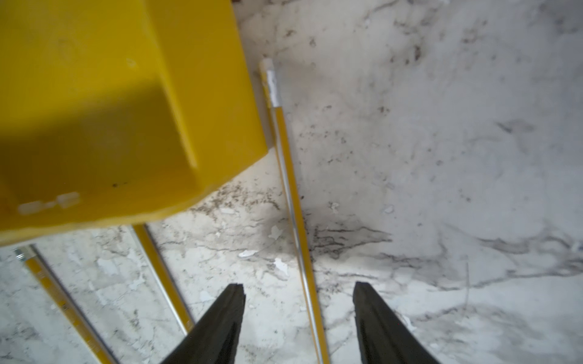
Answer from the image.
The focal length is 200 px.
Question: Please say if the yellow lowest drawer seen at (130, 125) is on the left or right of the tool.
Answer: left

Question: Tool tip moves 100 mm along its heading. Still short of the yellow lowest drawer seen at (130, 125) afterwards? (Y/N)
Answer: N

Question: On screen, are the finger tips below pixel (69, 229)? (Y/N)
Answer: Y

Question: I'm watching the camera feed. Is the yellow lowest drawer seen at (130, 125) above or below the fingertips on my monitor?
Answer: above

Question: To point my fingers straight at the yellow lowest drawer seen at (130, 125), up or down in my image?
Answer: up

